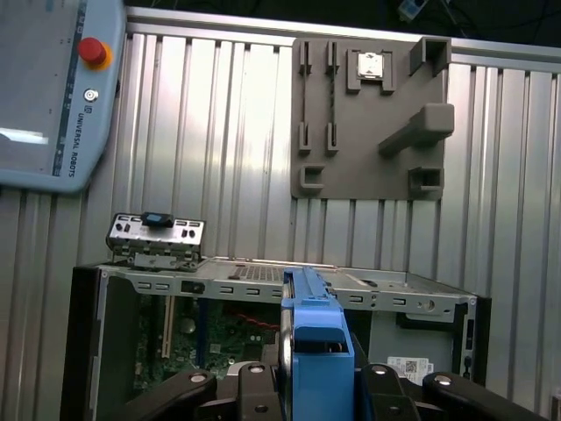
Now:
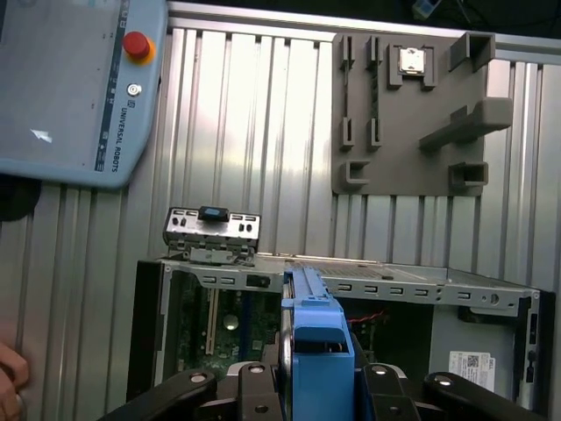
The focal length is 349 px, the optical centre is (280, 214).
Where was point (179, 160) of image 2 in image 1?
[139, 164]
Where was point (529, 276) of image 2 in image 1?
[489, 280]
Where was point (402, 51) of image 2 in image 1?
[361, 55]
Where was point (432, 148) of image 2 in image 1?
[390, 152]
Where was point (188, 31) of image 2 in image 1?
[149, 36]
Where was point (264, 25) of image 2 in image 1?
[224, 30]
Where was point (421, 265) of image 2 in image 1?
[380, 269]
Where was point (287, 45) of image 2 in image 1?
[248, 49]
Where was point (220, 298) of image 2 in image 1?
[177, 302]
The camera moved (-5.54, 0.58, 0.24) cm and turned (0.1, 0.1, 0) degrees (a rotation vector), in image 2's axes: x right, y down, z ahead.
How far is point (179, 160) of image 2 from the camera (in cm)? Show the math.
In image 1: (139, 164)
Lens distortion: small
Without the rotation = (139, 164) rotated by (-0.1, -0.1, 0) degrees = (138, 165)
Disparity in x = 138 − 179 = -41 px
Pixels from centre = 138 − 280 = -142 px
Depth = (focal length × move right − pixels from centre × move ahead) ÷ disparity = (349 × (-5.54) − (-142) × 0.24) ÷ (-41) = (-1933.46 − (-34.08)) ÷ (-41) = -1899.38 ÷ (-41) = 46.3 cm
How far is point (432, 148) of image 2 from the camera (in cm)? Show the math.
In image 1: (390, 152)
Lens distortion: small
Without the rotation = (390, 152) rotated by (-0.1, -0.1, 0) degrees = (389, 153)
Disparity in x = 389 − 432 = -43 px
Pixels from centre = 389 − 280 = 109 px
Depth = (focal length × move right − pixels from centre × move ahead) ÷ disparity = (349 × (-5.54) − 109 × 0.24) ÷ (-43) = (-1933.46 − 26.16) ÷ (-43) = -1959.62 ÷ (-43) = 45.6 cm
